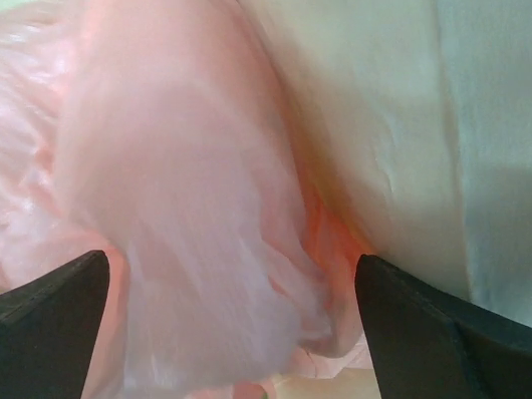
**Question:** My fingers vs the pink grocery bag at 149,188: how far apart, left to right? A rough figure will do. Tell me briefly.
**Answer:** About 3 cm left.

